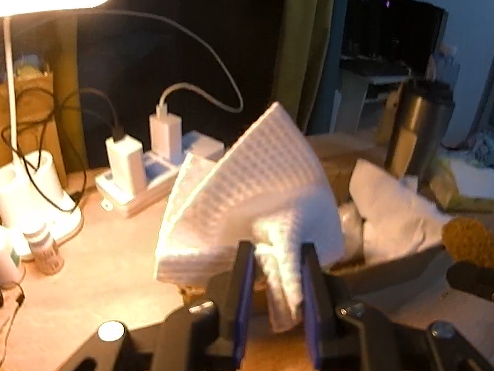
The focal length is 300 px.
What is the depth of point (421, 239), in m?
0.24
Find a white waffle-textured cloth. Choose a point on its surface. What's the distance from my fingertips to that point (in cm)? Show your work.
Where the fingertips would meet: at (273, 255), depth: about 13.1 cm
White waffle-textured cloth: at (266, 194), depth: about 12.9 cm
Ahead = object depth - fingertip depth = 12.9 - 13.1 = -0.2 cm
Right of the fingertips: about -0.3 cm
Down from the fingertips: about -2.8 cm
Straight-line distance = sqrt(ahead^2 + right^2 + down^2) = sqrt((-0.2)^2 + (-0.3)^2 + (-2.8)^2) = 2.8 cm
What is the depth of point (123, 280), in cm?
25.2
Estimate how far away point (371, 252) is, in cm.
26.8
